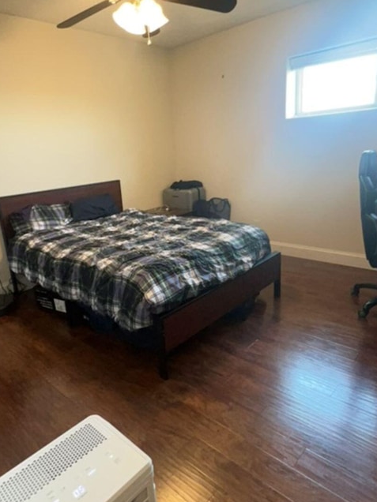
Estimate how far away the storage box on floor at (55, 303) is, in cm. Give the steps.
Endpoints: (34, 294), (72, 312)
Physical span ~ 34.9 cm
Span in the image = sqrt((72 - 34)**2 + (312 - 294)**2) = 42 px
Focal length ~ 340 px
Distance = focal length * physical span / span in the image = 340 * 34.9 / 42 = 282.5 cm
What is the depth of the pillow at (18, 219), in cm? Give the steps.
Endpoints: (21, 209), (21, 235)
Physical span ~ 24.5 cm
Span in the image = 235 - 209 = 26 px
Distance = focal length * physical span / span in the image = 340 * 24.5 / 26 = 320.4 cm
